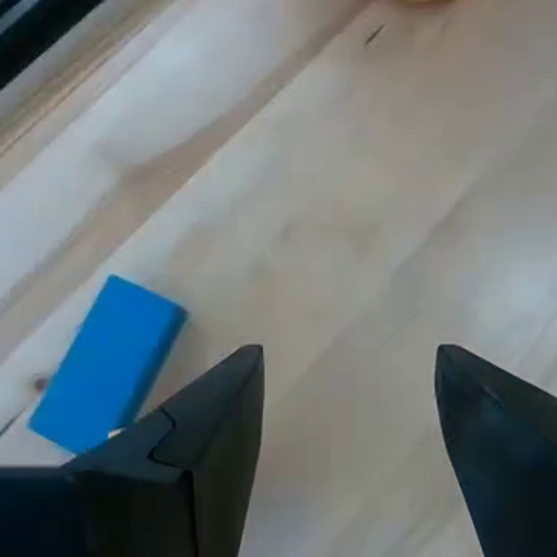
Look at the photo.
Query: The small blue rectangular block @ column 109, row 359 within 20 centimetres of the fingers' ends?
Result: Yes
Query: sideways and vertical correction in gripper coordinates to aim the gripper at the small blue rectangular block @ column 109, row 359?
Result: Left 8.1 centimetres / down 3.0 centimetres
